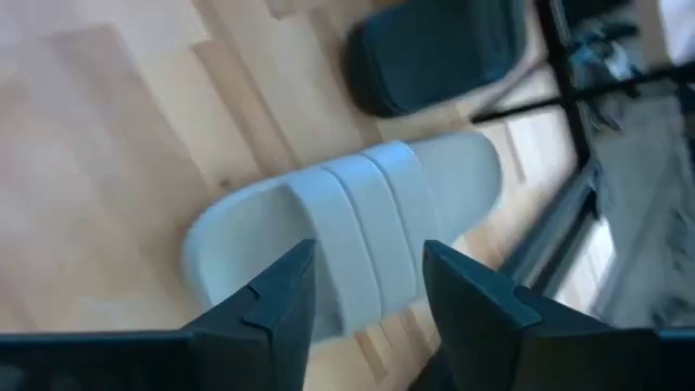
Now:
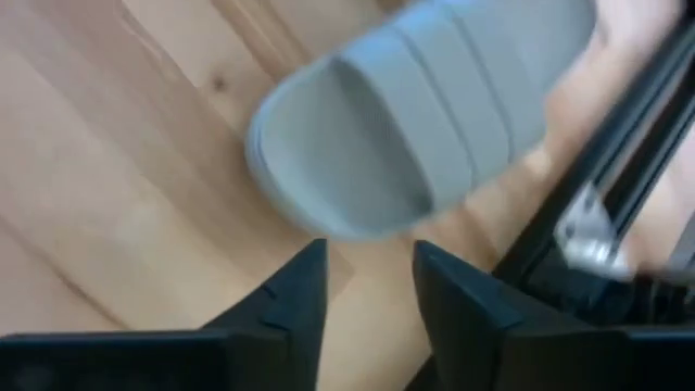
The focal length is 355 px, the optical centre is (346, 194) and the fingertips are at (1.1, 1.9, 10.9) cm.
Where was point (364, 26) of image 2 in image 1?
[339, 152]
